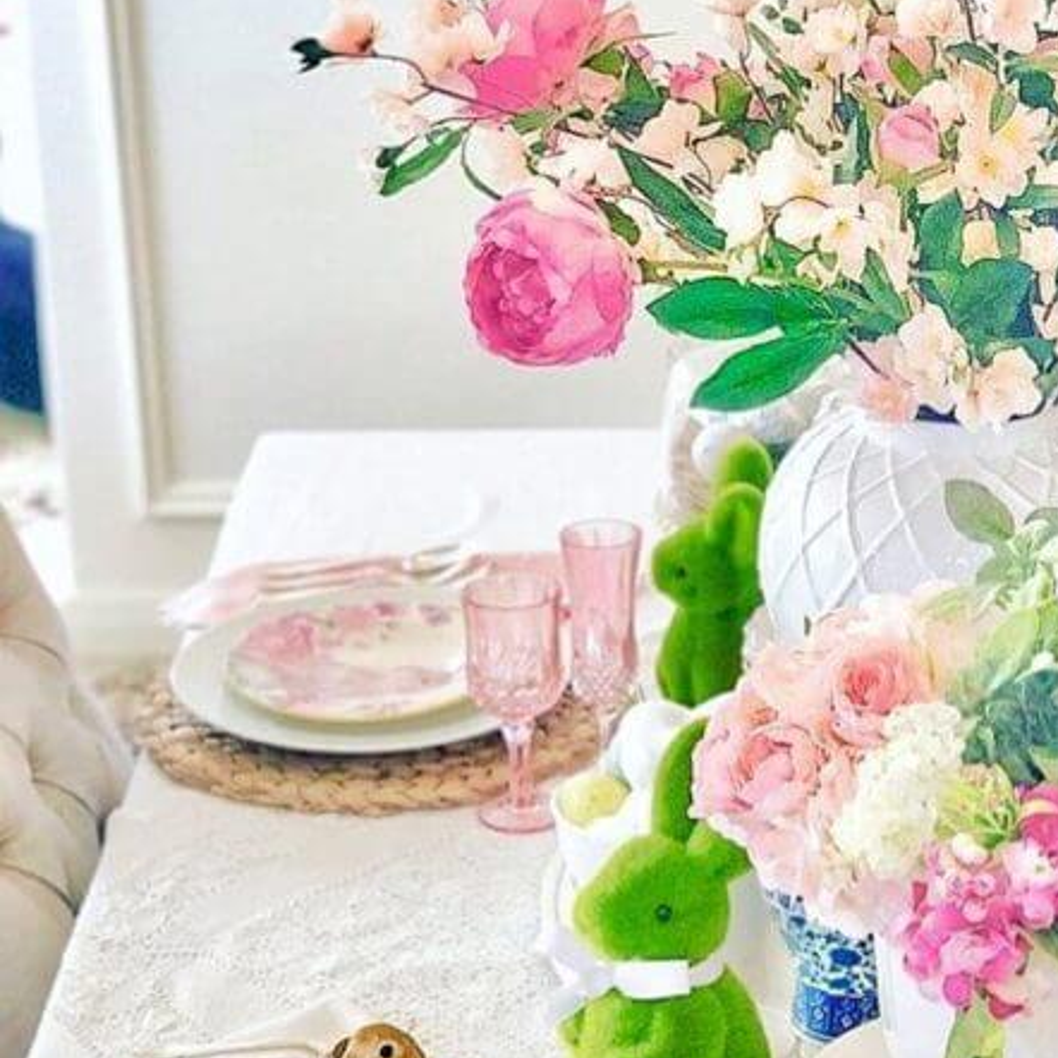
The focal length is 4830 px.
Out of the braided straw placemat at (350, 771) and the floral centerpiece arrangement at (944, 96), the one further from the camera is the braided straw placemat.
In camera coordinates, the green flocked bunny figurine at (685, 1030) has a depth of 272 cm.
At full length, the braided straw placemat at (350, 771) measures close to 31 cm.
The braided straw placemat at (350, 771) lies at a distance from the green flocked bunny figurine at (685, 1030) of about 69 cm.
